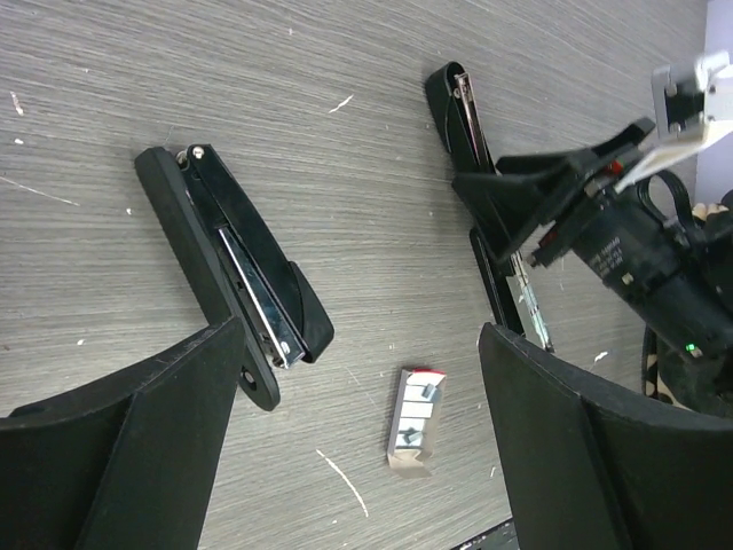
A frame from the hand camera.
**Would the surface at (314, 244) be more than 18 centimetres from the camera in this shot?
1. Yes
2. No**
1

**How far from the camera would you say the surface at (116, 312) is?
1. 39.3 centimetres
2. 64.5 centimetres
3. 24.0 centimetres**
3

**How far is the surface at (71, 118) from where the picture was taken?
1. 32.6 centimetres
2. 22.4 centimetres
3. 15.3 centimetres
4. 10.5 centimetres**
2

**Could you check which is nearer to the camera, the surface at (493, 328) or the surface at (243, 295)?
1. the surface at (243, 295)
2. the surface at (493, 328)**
2

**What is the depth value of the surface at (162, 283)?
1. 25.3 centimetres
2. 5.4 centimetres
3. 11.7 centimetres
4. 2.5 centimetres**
1

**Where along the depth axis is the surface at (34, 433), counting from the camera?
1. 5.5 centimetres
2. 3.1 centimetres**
1

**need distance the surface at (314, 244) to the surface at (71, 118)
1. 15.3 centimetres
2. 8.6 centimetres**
1

